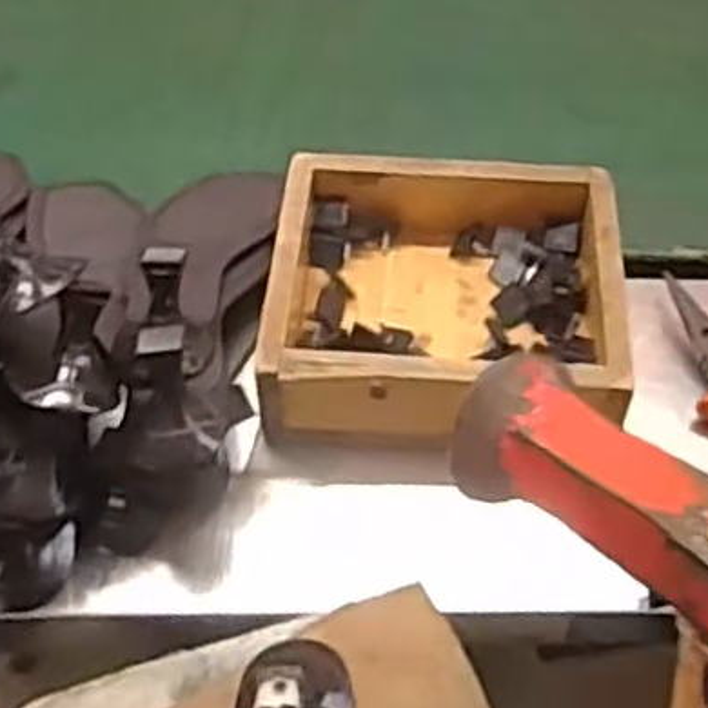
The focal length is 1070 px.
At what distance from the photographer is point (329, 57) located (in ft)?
2.53

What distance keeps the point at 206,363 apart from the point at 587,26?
448mm

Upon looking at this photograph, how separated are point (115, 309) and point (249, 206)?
135mm

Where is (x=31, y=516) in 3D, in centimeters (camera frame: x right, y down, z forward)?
(-13.6, 6.7, 49.2)

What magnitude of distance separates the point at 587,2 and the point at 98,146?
381mm

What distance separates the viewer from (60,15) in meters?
0.79

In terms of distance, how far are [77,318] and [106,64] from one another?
33.9 centimetres

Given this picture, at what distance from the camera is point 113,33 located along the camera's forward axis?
0.77 meters

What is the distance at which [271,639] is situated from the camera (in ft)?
1.56

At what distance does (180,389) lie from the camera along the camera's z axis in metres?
0.48

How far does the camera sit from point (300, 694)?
16.54 inches

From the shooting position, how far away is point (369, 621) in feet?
1.56

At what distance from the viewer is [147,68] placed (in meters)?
0.75

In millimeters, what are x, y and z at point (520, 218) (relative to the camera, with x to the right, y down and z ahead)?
(95, -78, 600)

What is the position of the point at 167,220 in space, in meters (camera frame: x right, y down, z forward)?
(-0.106, -0.079, 0.627)

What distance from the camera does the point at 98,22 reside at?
2.569 feet
